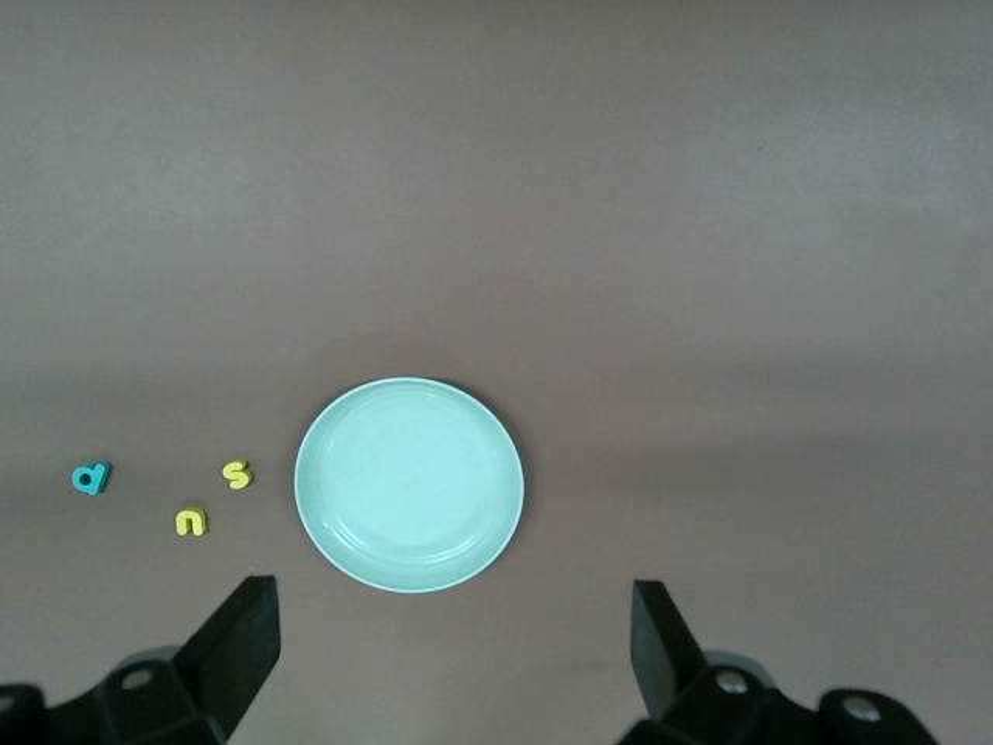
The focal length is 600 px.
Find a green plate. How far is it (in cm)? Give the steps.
Location: (410, 483)
Edges: (294, 485), (525, 485)
Apparent size = 525 - 294 = 231 px
Physical size: about 20.0 cm
Distance from the camera = focal length * physical size / apparent size = 600 * 20.0 / 231 = 51.9 cm
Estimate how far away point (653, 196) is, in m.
0.493
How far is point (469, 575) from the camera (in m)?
0.536
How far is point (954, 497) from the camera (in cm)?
54.7
